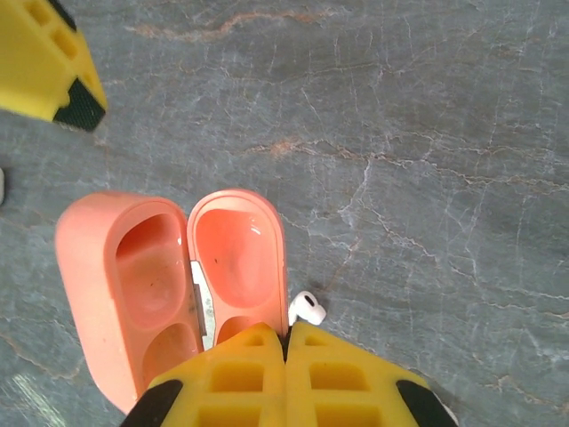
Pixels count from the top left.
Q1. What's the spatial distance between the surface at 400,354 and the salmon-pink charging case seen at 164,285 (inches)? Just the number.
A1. 6.8

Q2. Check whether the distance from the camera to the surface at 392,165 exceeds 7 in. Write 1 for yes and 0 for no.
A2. 1

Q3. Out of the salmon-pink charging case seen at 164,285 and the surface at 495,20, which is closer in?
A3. salmon-pink charging case seen at 164,285

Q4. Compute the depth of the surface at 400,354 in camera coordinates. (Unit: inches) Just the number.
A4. 8.1

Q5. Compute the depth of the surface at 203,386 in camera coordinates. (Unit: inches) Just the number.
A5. 2.4

